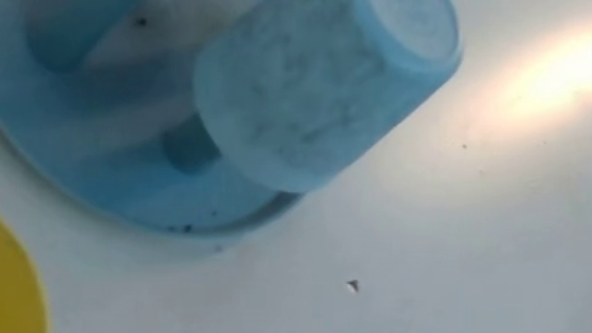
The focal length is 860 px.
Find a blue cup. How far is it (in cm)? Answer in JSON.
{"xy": [302, 85], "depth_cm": 30.3}
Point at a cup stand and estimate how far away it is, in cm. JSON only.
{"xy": [88, 127], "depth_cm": 36.9}
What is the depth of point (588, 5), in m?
0.752
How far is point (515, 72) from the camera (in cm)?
61.7
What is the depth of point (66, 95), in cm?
37.0
